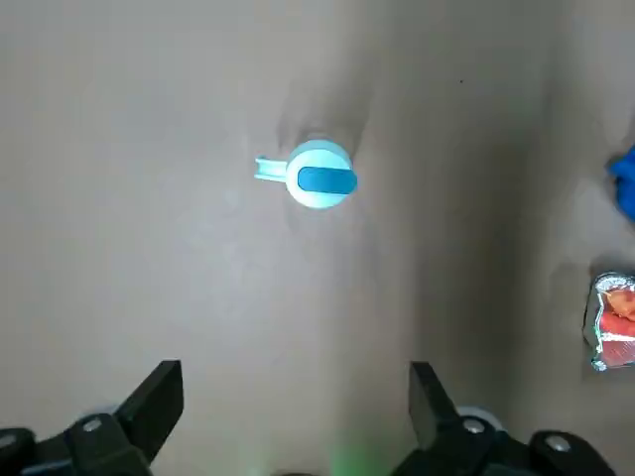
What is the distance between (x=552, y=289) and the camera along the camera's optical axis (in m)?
0.58

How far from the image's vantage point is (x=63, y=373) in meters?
0.62

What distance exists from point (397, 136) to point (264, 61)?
7.81 inches

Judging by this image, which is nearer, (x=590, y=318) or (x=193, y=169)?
(x=193, y=169)

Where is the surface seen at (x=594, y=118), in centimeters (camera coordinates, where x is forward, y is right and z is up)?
(51.5, 37.2, 16.9)

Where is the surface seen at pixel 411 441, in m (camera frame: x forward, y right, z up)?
(0.662, 0.159, -0.344)

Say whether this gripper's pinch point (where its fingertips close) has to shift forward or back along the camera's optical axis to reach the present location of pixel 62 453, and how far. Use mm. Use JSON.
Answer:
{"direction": "back", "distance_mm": 65}

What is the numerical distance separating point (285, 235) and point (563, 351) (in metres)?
0.48

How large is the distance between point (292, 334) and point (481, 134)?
1.312 ft

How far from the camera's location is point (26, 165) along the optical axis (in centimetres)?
52.2

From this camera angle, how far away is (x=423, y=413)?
120 millimetres

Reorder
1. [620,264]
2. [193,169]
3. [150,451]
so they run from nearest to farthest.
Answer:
[150,451], [193,169], [620,264]

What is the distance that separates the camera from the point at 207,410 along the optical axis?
63.8cm

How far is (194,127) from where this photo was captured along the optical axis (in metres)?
0.51

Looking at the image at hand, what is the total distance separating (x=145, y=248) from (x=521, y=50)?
57.8 cm

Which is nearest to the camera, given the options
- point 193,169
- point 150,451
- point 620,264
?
point 150,451

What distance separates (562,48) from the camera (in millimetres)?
491

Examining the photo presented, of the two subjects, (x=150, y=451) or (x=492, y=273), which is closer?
(x=150, y=451)

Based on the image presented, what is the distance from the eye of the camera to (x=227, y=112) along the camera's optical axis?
1.665ft

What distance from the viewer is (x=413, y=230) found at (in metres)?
0.56

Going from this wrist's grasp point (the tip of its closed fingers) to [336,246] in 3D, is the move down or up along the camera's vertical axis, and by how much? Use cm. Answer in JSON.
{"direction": "up", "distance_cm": 4.6}

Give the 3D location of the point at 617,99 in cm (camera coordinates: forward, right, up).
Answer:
(50.9, 39.8, 19.2)

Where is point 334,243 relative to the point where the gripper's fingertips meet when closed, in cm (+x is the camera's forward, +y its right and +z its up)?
(40.4, 3.1, 5.1)

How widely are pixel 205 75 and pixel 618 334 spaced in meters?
0.70

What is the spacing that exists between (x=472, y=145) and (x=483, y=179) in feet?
0.17

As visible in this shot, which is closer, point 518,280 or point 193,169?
point 193,169

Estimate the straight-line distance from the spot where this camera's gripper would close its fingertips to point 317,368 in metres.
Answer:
0.49
